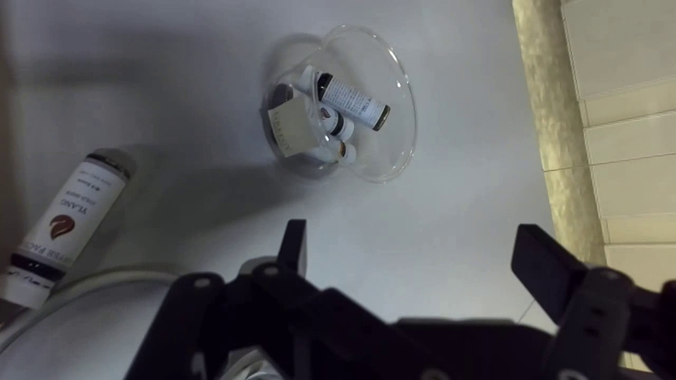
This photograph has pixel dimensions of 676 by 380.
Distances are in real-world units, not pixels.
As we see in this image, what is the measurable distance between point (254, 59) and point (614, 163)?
2849 mm

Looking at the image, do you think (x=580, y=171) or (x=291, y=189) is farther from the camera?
(x=580, y=171)

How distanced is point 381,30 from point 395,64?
0.04 m

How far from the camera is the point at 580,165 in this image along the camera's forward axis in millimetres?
2641

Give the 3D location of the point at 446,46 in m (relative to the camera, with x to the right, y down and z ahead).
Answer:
(0.148, -0.204, 0.541)

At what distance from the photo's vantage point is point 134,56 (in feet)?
0.79

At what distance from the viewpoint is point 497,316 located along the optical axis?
0.57m

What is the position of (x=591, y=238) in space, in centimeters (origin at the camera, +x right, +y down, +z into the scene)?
(172.3, 31.8, 266.2)

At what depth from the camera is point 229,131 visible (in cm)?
28.5

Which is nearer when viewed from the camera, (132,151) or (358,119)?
(132,151)

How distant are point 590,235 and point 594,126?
737 millimetres

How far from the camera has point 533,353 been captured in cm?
8.6

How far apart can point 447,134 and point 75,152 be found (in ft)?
1.39

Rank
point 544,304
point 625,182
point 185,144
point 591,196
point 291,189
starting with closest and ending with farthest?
point 544,304 → point 185,144 → point 291,189 → point 625,182 → point 591,196

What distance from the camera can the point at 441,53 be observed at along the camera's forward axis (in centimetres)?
52.9

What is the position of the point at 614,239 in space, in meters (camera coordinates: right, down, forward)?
(1.824, 0.315, 2.580)

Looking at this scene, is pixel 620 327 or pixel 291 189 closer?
pixel 620 327

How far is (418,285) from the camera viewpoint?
1.430 ft

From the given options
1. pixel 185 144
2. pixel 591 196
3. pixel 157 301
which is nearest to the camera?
pixel 157 301

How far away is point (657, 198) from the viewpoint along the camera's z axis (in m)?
2.33

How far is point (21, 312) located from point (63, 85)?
120mm

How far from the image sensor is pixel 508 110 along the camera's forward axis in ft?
2.26

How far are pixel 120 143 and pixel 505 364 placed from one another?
0.23 meters
